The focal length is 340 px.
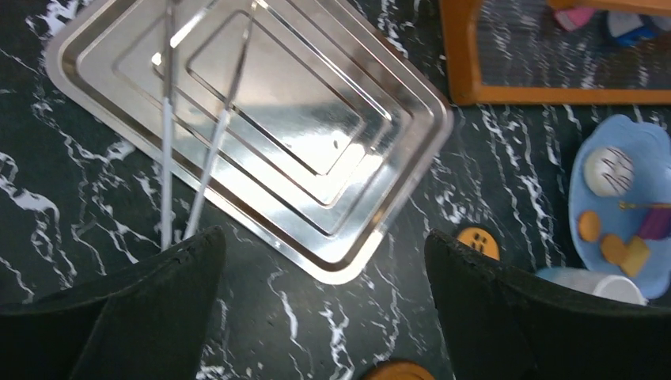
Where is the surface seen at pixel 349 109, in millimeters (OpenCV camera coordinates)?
(22, -92, 378)

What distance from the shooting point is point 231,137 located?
1.105 ft

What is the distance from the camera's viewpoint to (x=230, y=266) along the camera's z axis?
1.086ft

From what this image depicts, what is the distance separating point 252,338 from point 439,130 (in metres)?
0.306

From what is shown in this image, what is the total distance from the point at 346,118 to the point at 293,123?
0.200 ft

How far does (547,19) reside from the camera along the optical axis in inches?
18.79

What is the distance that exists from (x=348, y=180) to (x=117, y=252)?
0.231 m

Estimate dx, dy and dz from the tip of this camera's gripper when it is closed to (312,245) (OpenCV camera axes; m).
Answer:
(-0.015, 0.037, 0.206)

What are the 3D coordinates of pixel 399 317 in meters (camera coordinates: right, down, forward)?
(0.080, 0.139, 0.385)

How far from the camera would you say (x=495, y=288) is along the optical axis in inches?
3.37

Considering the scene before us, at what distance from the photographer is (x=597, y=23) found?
50.3 centimetres

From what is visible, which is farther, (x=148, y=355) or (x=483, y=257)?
(x=483, y=257)

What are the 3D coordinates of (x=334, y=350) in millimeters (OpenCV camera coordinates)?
(5, 165, 359)

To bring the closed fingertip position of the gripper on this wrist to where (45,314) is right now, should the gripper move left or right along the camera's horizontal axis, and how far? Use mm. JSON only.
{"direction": "left", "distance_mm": 44}

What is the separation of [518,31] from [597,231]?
299mm

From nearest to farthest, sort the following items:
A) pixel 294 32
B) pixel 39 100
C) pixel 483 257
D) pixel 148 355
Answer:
pixel 148 355, pixel 483 257, pixel 39 100, pixel 294 32

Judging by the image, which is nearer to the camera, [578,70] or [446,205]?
[446,205]

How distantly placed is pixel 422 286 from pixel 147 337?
35.3cm

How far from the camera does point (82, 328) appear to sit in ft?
0.206

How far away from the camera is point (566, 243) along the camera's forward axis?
1.539 ft

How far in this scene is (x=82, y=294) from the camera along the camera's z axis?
7.5 cm

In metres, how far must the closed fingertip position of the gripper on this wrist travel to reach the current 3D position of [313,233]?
0.209

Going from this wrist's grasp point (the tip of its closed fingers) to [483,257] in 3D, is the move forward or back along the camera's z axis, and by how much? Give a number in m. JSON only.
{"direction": "back", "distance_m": 0.042}

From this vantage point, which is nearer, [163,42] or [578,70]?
[163,42]

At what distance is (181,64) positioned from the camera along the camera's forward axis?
32.6 cm

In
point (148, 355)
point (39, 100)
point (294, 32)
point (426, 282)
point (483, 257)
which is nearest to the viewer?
point (148, 355)

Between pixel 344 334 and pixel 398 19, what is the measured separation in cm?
36.6
